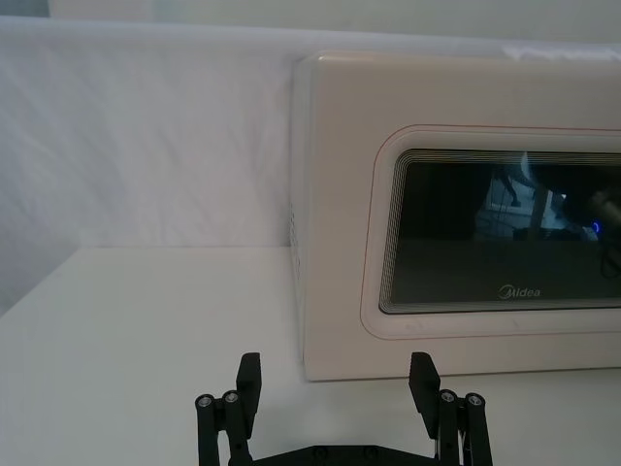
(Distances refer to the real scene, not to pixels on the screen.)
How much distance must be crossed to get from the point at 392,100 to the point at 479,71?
0.174ft

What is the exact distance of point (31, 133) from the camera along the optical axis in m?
0.481

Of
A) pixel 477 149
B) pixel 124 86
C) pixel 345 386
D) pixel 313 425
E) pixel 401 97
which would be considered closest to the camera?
pixel 401 97

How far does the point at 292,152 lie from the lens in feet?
1.623

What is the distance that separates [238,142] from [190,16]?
0.210 m

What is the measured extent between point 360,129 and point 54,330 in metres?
0.349

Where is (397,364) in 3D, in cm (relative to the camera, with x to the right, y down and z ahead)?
(6.6, 10.4, 30.4)

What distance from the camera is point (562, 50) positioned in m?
0.513

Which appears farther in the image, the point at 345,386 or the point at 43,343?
the point at 43,343

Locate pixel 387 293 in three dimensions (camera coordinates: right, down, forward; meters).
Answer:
(0.054, 0.044, 0.280)

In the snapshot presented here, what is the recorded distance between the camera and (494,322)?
29.9 centimetres

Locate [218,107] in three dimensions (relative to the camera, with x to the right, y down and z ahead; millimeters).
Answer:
(-123, -163, 496)

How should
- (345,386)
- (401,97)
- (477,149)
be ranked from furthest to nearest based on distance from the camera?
(345,386)
(477,149)
(401,97)

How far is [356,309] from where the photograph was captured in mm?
278

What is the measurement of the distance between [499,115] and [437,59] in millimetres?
53

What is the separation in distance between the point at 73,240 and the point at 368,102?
0.502 metres

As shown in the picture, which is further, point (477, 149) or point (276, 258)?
point (276, 258)

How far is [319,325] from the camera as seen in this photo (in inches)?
11.05

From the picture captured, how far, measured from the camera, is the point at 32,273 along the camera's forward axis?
0.555m

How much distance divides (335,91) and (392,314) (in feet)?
0.537

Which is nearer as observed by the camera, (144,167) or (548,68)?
(548,68)

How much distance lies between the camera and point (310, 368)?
29.8cm

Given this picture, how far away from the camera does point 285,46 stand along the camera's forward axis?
0.476 m
